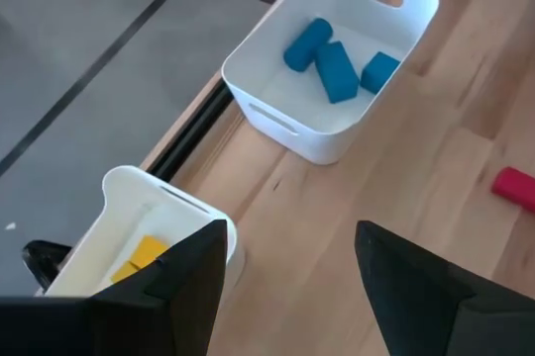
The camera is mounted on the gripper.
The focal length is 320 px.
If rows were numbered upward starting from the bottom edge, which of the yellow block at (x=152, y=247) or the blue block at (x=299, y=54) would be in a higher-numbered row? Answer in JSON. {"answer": "the blue block"}
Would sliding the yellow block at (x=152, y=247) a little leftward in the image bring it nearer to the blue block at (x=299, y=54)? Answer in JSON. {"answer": "no"}
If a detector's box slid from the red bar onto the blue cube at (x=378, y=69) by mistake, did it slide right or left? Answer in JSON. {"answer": "left"}
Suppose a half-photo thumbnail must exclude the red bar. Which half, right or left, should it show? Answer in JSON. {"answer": "left"}
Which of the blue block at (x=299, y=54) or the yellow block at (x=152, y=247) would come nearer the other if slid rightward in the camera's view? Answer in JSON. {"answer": "the yellow block"}
